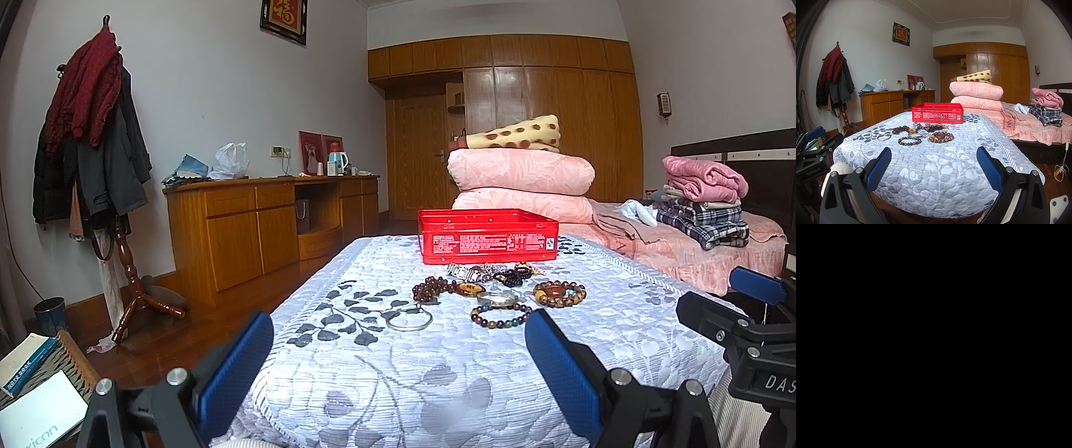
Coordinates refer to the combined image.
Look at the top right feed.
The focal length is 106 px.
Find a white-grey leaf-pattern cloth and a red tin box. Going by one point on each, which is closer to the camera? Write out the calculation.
White-grey leaf-pattern cloth: at (934, 169), depth: about 18.7 cm
Red tin box: at (937, 113), depth: about 47.7 cm
Compare the depths: 18.7 < 47.7
Closer to the camera: white-grey leaf-pattern cloth
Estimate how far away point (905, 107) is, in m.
2.272
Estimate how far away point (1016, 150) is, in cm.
21.2
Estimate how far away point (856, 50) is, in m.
1.334
